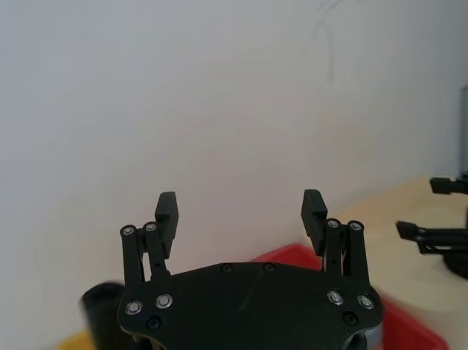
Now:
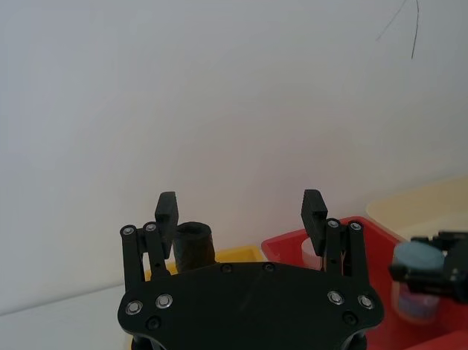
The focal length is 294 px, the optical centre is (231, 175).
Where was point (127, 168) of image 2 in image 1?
[33, 212]
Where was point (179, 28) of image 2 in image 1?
[87, 50]
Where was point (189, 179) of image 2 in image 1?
[112, 218]
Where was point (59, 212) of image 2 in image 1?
out of view
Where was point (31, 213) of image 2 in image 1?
out of view
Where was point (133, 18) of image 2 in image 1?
[27, 37]
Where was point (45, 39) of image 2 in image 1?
out of view
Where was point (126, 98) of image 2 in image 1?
[25, 130]
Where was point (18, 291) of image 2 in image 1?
out of view
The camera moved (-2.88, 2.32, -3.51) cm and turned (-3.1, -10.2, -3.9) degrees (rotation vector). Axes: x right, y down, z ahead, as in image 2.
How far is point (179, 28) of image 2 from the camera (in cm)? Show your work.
Match in image 1: (87, 50)
Lens distortion: small
Corrected for the turn = (87, 50) rotated by (3.1, 10.2, 3.9) degrees = (153, 32)
Shift in x = 153 - 179 = -26 px
Pixels from centre = 153 - 231 = -78 px
Depth = (focal length * move right - pixels from centre * move ahead) / shift = (294 * (-2.88) - (-78) * (-3.51)) / (-26) = (-846.72 - 273.78) / (-26) = -1120.5 / (-26) = 43.1 cm
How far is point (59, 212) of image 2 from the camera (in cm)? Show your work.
Match in image 1: out of view, so can't triangulate
Depth by eye: about 44.3 cm
